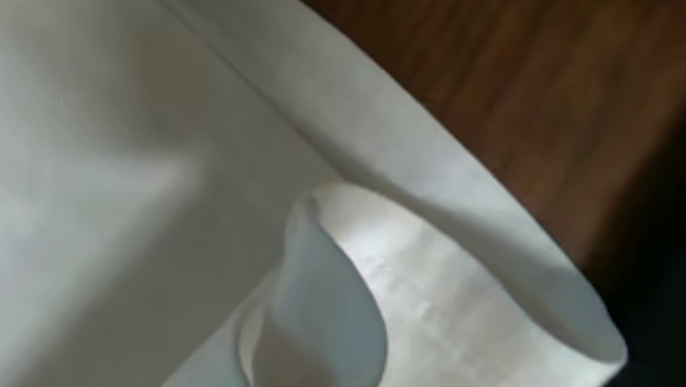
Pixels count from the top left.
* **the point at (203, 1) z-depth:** 7 in
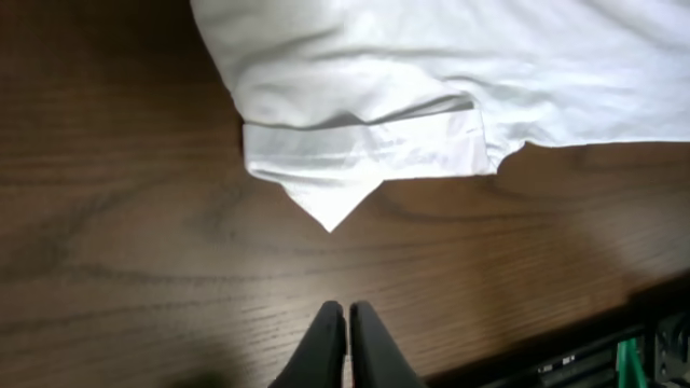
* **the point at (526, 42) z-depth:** 11 in
